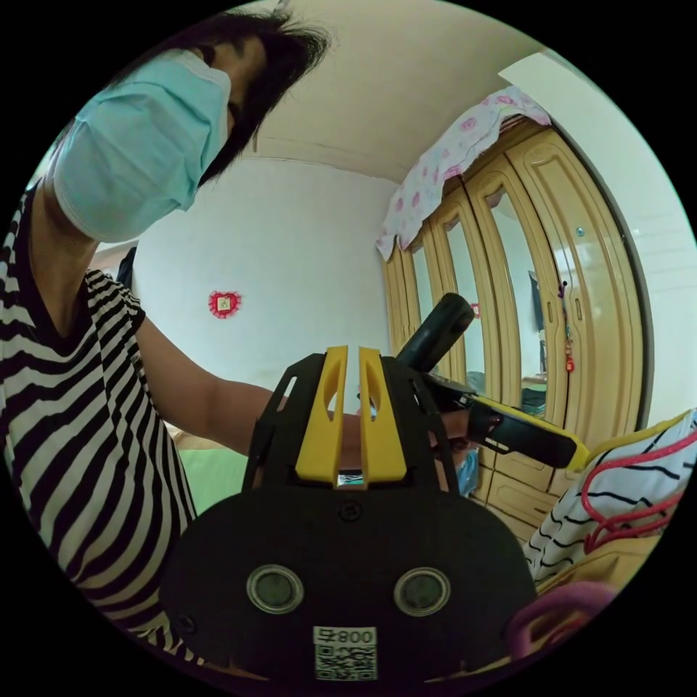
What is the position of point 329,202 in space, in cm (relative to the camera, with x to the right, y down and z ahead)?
(-26.7, -207.0, 227.9)

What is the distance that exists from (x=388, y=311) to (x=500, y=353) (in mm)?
1507

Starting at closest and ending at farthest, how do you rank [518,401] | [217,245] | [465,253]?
[518,401] → [465,253] → [217,245]

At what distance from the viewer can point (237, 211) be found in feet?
6.409

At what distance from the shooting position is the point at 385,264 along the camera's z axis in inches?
95.14

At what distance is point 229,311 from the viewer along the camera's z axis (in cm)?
205.1

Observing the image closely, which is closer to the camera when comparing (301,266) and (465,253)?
(465,253)

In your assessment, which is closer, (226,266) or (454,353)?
(454,353)

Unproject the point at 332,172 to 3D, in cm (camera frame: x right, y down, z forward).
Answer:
(-25.0, -270.4, 227.0)

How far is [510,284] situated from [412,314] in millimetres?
1065

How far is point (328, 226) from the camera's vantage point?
2.297 meters

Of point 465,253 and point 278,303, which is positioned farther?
point 278,303

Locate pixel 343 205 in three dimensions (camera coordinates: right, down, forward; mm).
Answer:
(-92, -2053, 2328)

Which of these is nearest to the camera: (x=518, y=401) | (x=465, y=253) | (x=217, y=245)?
(x=518, y=401)

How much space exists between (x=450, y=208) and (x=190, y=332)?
2943 mm

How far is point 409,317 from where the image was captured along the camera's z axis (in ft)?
6.800

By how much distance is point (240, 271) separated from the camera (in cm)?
205.4

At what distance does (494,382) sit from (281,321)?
2.139 metres

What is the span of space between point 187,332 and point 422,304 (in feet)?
8.660

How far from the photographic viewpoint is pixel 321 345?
2294mm

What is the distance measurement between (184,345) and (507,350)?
3.089m

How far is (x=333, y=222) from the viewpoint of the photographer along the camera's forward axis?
2.309 meters

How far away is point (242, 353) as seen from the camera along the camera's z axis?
2.093 meters
